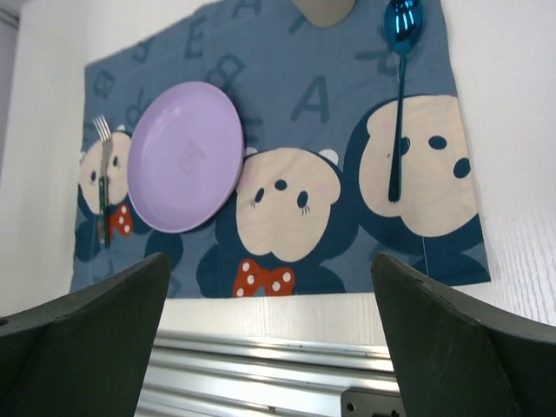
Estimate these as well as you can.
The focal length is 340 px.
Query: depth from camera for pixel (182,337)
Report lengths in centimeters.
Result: 43.1 cm.
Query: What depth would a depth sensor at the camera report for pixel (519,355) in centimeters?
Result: 6.1 cm.
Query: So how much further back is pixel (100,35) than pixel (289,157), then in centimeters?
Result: 22.9 cm.
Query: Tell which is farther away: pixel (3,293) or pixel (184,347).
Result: Pixel (3,293).
